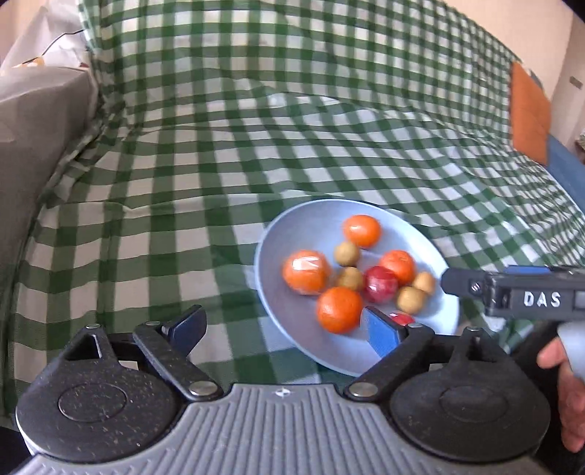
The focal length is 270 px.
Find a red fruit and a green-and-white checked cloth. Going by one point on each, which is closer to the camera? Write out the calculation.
Red fruit: at (380, 282), depth: about 22.3 cm
Green-and-white checked cloth: at (238, 111), depth: about 46.9 cm
Compare the depths: 22.3 < 46.9
Closer: red fruit
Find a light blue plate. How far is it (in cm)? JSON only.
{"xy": [311, 225], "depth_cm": 28.5}
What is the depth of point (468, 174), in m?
0.441
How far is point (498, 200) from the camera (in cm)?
38.8
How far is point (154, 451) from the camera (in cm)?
3.7
